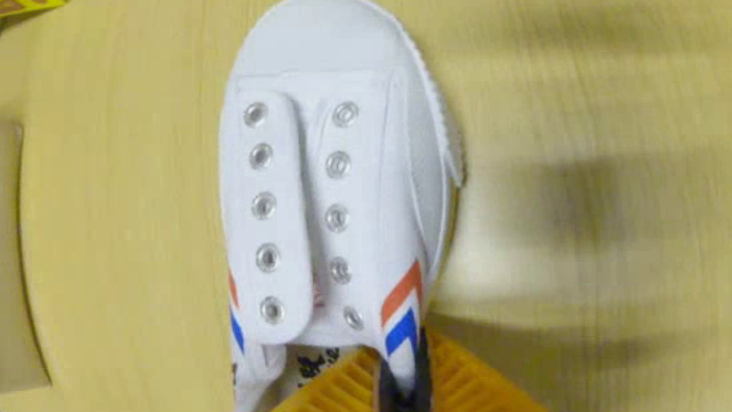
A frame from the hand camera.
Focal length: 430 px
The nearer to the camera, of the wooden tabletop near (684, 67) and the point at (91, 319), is the wooden tabletop near (684, 67).
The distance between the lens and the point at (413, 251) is 13cm.
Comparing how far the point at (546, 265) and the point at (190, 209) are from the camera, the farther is the point at (190, 209).
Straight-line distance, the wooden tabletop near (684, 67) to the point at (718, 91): 2cm.
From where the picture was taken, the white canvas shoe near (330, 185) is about 14cm away.
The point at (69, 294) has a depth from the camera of 24cm.
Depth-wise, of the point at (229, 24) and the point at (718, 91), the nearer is the point at (718, 91).
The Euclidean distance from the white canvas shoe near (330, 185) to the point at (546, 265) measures 8cm.
